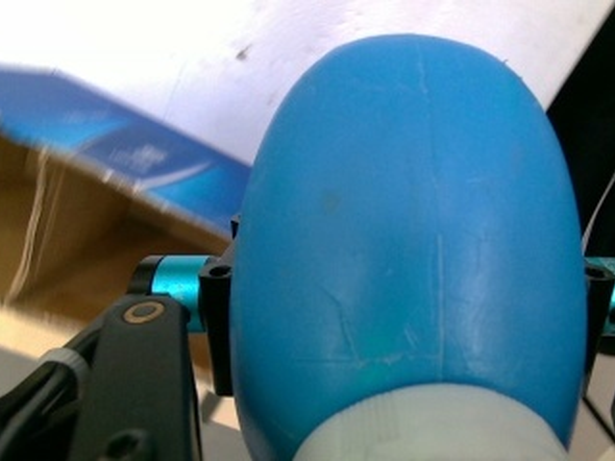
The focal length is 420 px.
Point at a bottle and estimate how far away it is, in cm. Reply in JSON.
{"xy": [404, 221], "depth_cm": 6.4}
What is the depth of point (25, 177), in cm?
36.2
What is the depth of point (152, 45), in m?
0.34
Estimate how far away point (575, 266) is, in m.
0.07
